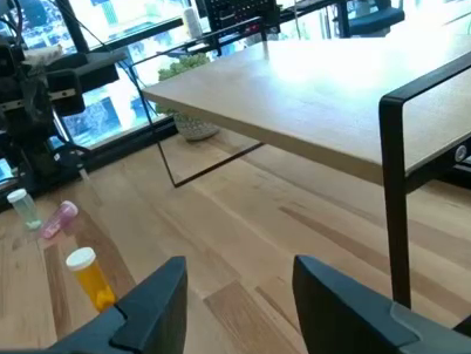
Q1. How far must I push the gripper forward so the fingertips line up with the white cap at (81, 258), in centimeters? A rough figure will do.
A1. 21 centimeters.

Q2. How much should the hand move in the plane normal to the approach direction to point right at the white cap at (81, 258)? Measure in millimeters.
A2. Left 129 millimeters, then down 111 millimeters.

